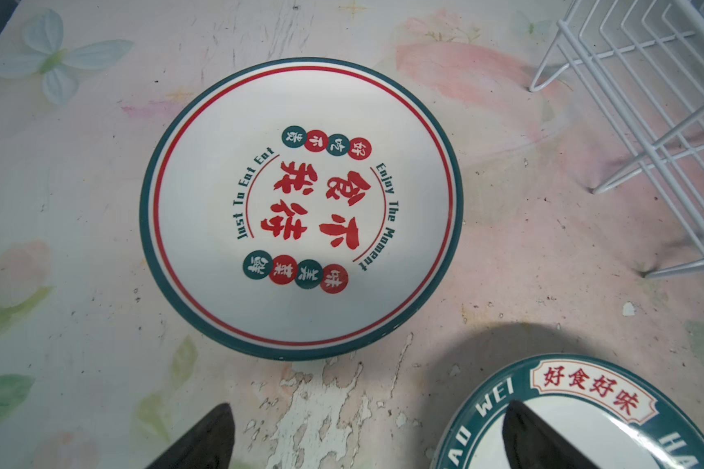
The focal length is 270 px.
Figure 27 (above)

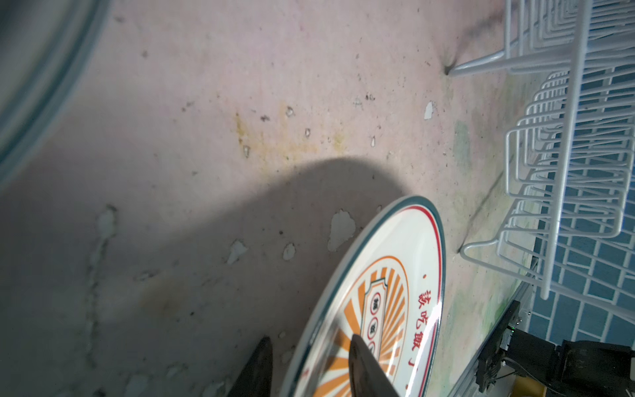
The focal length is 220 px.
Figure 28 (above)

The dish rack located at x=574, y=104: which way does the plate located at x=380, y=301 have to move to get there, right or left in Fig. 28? Right
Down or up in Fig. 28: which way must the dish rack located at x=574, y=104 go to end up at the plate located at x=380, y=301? Down
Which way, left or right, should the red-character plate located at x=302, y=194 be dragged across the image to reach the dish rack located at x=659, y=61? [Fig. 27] Right
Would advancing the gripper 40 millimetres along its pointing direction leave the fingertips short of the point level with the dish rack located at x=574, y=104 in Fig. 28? Yes
